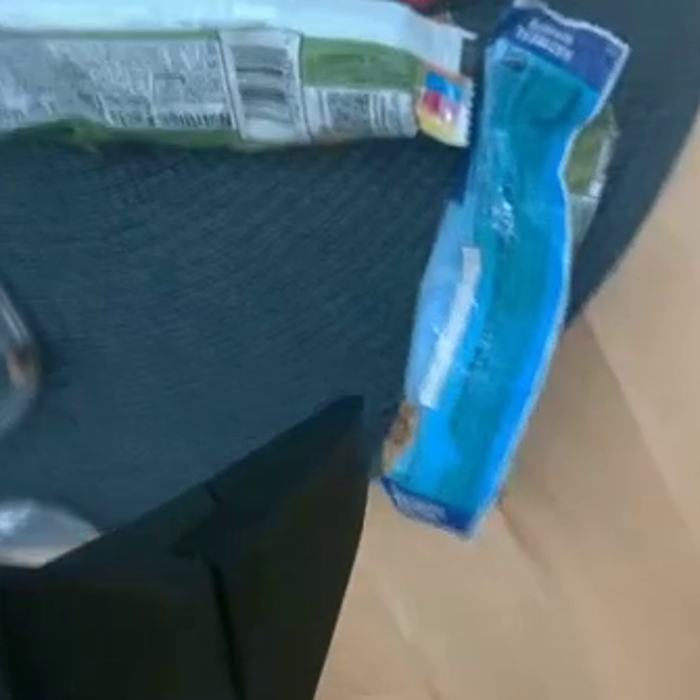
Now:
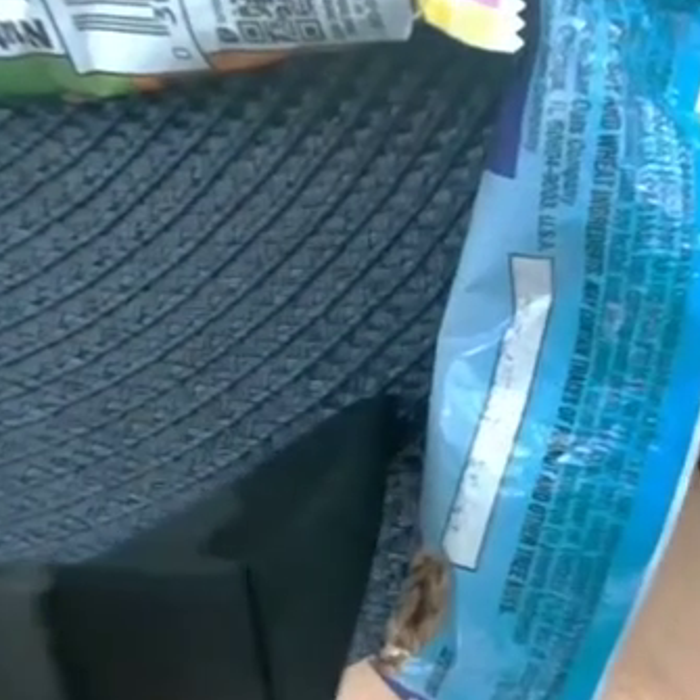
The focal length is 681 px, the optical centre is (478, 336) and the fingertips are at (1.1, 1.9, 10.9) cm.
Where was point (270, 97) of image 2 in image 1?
[335, 154]
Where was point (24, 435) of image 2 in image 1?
[179, 342]
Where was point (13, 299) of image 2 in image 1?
[179, 259]
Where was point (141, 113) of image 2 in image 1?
[264, 160]
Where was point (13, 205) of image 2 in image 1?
[183, 204]
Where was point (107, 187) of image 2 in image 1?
[240, 197]
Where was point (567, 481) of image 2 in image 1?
[485, 365]
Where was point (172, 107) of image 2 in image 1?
[281, 158]
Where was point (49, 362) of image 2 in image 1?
[198, 298]
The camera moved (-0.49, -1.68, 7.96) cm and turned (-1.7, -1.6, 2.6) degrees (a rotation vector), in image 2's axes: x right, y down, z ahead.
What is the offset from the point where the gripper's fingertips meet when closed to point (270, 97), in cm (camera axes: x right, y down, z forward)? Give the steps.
Match in image 1: (335, 154)
Lens distortion: small
Corrected for the turn = (335, 154) rotated by (1.7, 1.6, -2.6) degrees = (345, 140)
Parallax in x = 345 − 270 = 75 px
Pixels from centre = 345 − 478 = -133 px
Depth = (focal length × move right − pixels from centre × move ahead) ÷ parallax = (681 × (-0.49) − (-133) × 7.96) ÷ 75 = (-333.69 − (-1058.68)) ÷ 75 = 724.99 ÷ 75 = 9.7 cm
Right of the camera = (x − centre x) × depth ÷ focal length = (270 − 478) × 9.7 ÷ 681 = -3.0 cm
Down from the camera = (y − centre y) × depth ÷ focal length = (97 − 336) × 9.7 ÷ 681 = -3.4 cm
From the fingertips = (right, down, depth) − fingertips = (-3.0, -3.4, 9.7) − (1.1, 1.9, 10.9) = (-4.1, -5.3, -1.2) cm
Between the fingers? no
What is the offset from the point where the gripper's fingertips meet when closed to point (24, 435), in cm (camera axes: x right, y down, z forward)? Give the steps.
Match in image 1: (179, 342)
Lens distortion: small
Corrected for the turn = (179, 342) rotated by (1.7, 1.6, -2.6) degrees = (202, 335)
Parallax in x = 202 − 24 = 178 px
Pixels from centre = 202 − 478 = -276 px
Depth = (focal length × move right − pixels from centre × move ahead) ÷ parallax = (681 × (-0.49) − (-276) × 7.96) ÷ 178 = (-333.69 − (-2196.96)) ÷ 178 = 1863.27 ÷ 178 = 10.5 cm
Right of the camera = (x − centre x) × depth ÷ focal length = (24 − 478) × 10.5 ÷ 681 = -7.0 cm
Down from the camera = (y − centre y) × depth ÷ focal length = (435 − 336) × 10.5 ÷ 681 = 1.5 cm
From the fingertips = (right, down, depth) − fingertips = (-7.0, 1.5, 10.5) − (1.1, 1.9, 10.9) = (-8.1, -0.4, -0.4) cm
Between the fingers? no
